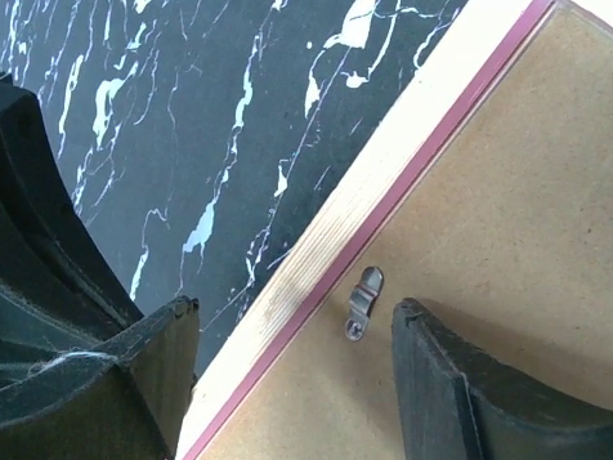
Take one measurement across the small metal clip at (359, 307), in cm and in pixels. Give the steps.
Real size ≈ 2.3 cm
Edges: (348, 337), (375, 267)
Size in pixels = √((375 - 348)² + (337 - 267)²) = 75 px
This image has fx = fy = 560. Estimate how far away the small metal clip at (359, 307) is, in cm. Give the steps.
Distance from the camera = focal length · real size / size in pixels = 560 · 2.3 / 75 = 17.2 cm
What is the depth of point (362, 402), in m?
0.165
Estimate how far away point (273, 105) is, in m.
0.213
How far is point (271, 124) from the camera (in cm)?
21.3
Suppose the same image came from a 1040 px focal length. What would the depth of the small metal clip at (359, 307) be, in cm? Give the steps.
Distance from the camera = focal length · real size / size in pixels = 1040 · 2.3 / 75 = 31.9 cm
